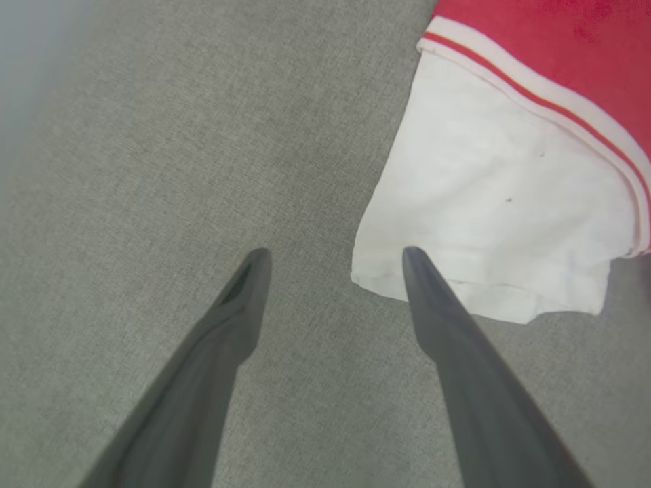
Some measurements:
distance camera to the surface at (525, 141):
15.5 centimeters.
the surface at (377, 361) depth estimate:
16.8 centimeters.
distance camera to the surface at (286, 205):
17.5 centimeters.
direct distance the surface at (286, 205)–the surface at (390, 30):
11.0 centimeters.
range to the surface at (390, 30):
17.0 centimeters.
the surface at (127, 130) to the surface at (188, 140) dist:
4.0 centimeters.
